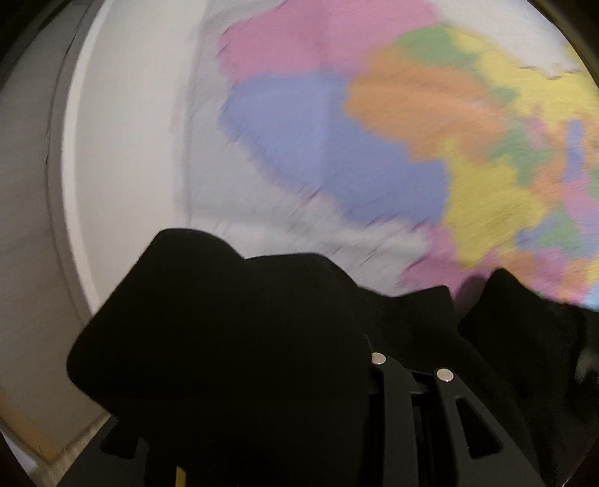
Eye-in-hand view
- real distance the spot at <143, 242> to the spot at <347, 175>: 0.489 metres.
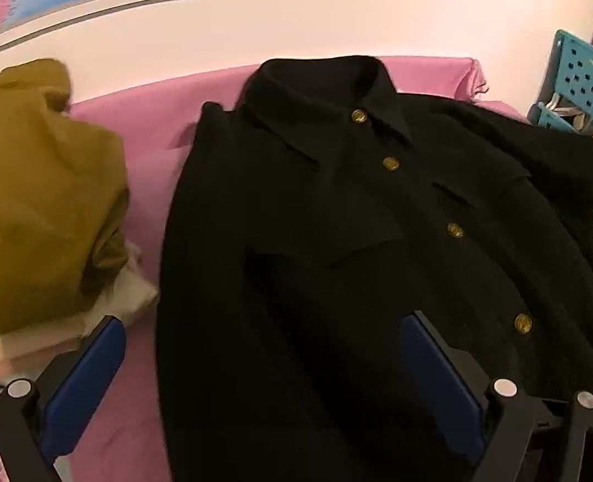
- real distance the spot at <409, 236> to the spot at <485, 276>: 0.067 metres.
